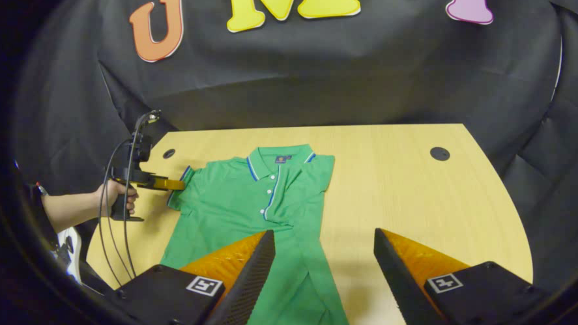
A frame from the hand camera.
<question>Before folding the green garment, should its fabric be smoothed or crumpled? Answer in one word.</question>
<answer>Smoothed</answer>
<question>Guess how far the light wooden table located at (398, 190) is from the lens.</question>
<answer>around 39.1cm</answer>
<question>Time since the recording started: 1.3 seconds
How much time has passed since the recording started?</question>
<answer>1.3 seconds</answer>
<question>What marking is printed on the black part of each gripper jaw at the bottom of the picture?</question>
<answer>A black-and-white square marker</answer>
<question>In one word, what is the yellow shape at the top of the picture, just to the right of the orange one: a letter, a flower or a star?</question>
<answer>Letter</answer>
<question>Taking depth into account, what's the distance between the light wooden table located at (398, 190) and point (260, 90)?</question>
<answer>around 46.7cm</answer>
